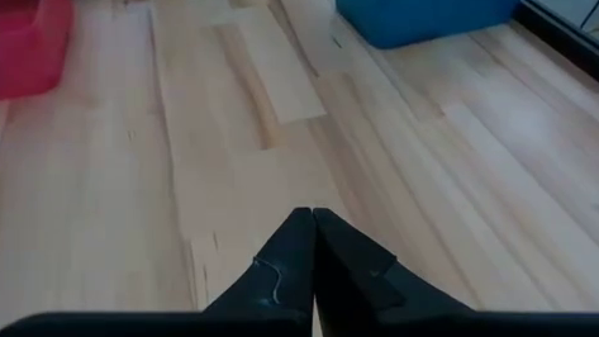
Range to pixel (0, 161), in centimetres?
31.3 cm
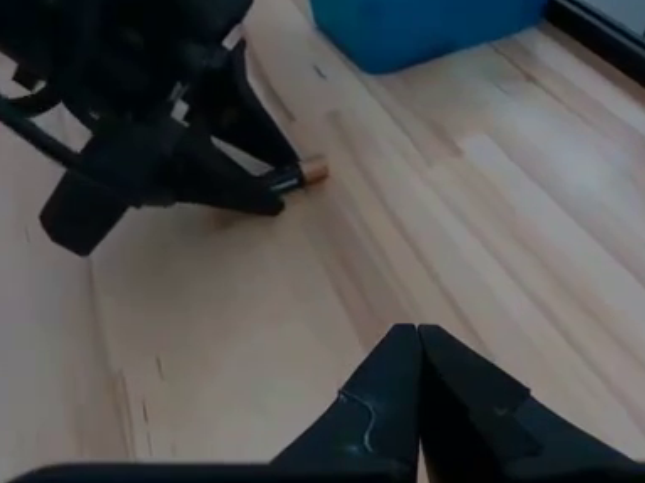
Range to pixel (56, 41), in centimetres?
24.7 cm
